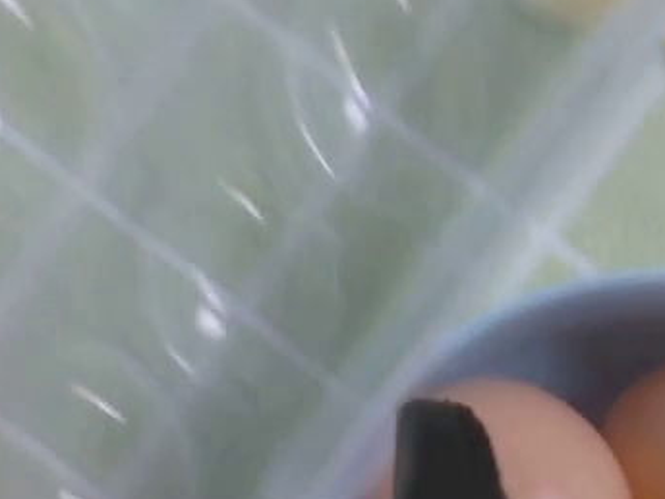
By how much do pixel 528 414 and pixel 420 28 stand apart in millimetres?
87

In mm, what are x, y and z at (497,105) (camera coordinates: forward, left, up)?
(234, -33, 29)

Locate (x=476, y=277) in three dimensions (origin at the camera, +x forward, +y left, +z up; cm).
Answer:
(23.5, -2.9, -0.6)

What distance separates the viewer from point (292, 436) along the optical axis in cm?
23.7

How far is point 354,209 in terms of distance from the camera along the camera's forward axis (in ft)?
0.775

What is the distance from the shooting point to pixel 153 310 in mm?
238

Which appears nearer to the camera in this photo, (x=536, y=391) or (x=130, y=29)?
(x=536, y=391)

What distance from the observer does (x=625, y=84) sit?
9.17 inches

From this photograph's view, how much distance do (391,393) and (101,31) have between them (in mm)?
94

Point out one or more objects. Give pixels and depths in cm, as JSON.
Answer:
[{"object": "bowl", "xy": [563, 320], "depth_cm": 19.7}, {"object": "egg", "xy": [563, 494], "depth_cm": 17.6}]

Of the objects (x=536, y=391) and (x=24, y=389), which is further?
(x=24, y=389)

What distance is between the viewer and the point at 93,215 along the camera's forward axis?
0.238 m

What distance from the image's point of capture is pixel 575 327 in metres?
0.199

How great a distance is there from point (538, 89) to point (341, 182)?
0.140 feet

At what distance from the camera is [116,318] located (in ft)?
0.781

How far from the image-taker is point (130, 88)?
23.8 centimetres

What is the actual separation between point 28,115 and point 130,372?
0.057m
